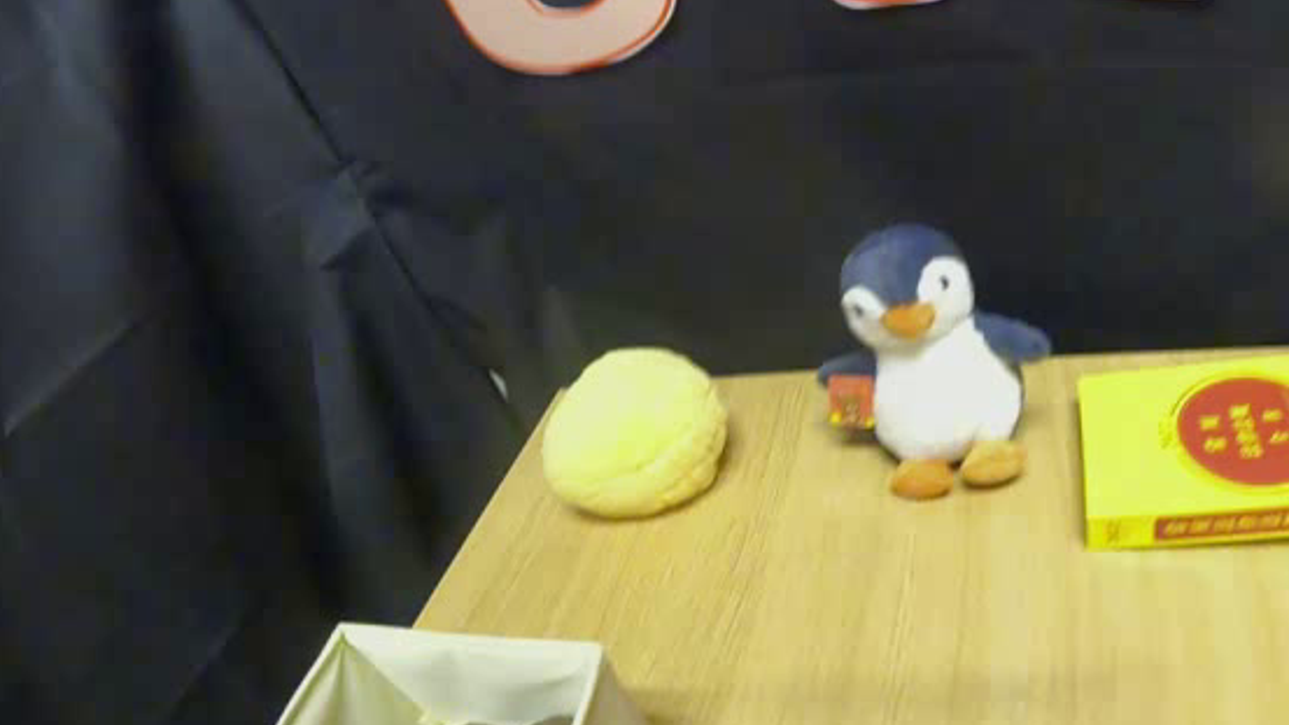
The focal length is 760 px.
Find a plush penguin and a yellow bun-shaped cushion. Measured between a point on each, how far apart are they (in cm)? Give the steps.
Plush penguin: at (933, 364), depth: about 54.0 cm
Yellow bun-shaped cushion: at (635, 432), depth: about 63.6 cm
Gap in the image plane: about 23.1 cm
Depth gap = 63.6 - 54.0 = 9.6 cm
Total distance = sqrt(gap in the image plane^2 + depth gap^2) = sqrt(23.1^2 + 9.6^2) = 25.0 cm
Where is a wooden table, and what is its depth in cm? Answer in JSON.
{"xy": [1138, 702], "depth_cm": 36.5}
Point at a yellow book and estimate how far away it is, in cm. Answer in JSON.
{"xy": [1248, 451], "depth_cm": 40.8}
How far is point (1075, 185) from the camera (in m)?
0.58
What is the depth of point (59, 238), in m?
0.66
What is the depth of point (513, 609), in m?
0.65
